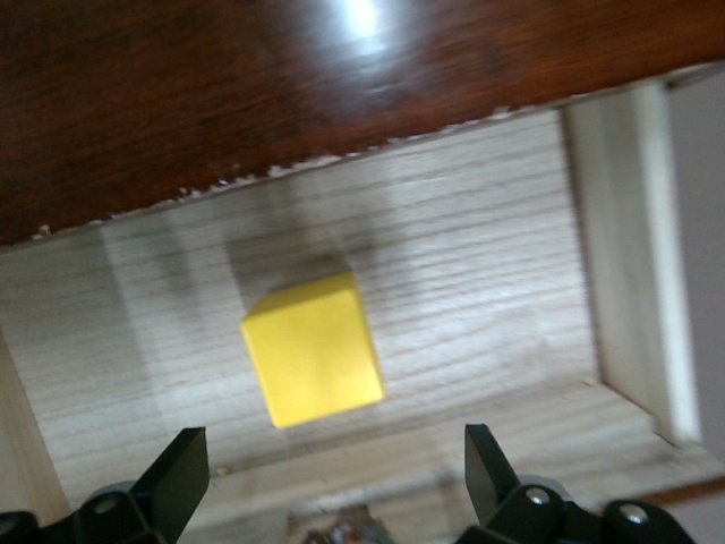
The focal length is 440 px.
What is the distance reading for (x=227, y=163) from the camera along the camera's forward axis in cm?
12.6

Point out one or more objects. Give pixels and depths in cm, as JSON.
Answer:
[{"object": "block", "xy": [314, 350], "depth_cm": 17.4}, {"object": "drawer floor", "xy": [476, 251], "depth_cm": 22.1}]

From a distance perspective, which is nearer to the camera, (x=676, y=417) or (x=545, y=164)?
(x=676, y=417)

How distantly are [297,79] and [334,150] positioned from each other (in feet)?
0.07

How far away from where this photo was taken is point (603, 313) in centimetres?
22.1

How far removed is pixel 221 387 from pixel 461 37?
19.1 cm

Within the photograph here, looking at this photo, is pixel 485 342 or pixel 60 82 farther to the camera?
pixel 485 342

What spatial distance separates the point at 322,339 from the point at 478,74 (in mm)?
108

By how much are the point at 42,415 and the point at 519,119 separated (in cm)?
28.4

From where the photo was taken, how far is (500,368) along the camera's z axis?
23.1cm

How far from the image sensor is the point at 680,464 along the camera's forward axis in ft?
0.60

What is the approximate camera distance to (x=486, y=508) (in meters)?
0.12

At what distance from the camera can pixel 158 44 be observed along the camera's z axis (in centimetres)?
12.2

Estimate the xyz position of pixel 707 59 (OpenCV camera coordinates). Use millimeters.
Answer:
(100, -63, 127)

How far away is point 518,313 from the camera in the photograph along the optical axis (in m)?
0.23

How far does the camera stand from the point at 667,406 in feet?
0.62

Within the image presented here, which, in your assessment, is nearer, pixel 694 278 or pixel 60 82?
pixel 60 82

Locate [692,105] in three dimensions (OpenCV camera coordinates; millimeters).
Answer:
(166, -85, 221)
